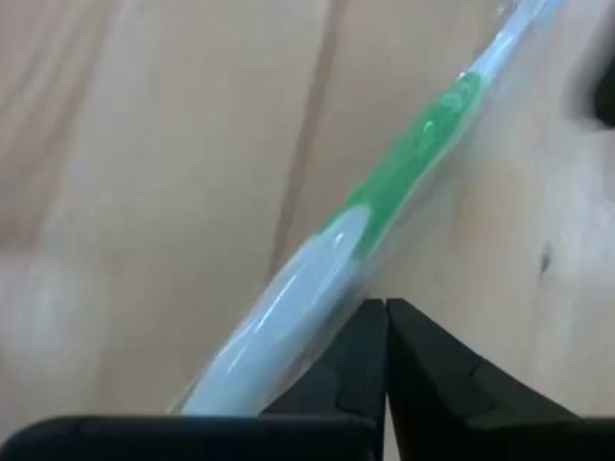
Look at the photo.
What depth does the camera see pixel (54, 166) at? Maybe 9.2 centimetres.
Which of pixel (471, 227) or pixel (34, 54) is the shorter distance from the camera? Pixel (34, 54), by the look of it.
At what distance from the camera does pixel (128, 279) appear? About 9.4 centimetres.
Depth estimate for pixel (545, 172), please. That's 13.0 centimetres.
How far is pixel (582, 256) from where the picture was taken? That's 13.1 centimetres.
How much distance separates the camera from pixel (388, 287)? 11.2 centimetres.
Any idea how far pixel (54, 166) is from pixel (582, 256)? My estimate is 13.5 centimetres.
